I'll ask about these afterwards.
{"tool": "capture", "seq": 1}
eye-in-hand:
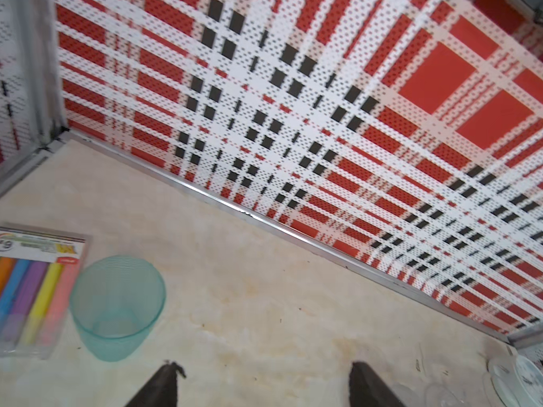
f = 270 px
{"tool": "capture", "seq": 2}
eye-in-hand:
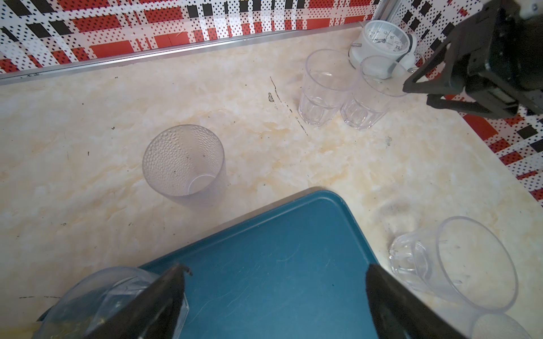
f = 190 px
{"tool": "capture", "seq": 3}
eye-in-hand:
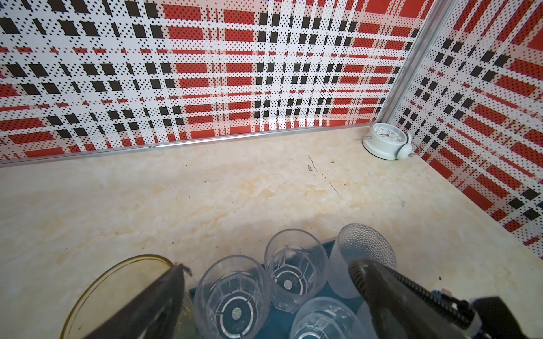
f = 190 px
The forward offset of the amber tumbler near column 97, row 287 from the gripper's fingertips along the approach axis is 3.9 cm.
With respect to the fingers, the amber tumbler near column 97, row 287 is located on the left.
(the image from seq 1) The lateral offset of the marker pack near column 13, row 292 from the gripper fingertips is 27.8 cm to the left.
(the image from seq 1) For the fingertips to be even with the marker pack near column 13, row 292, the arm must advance 17.4 cm.
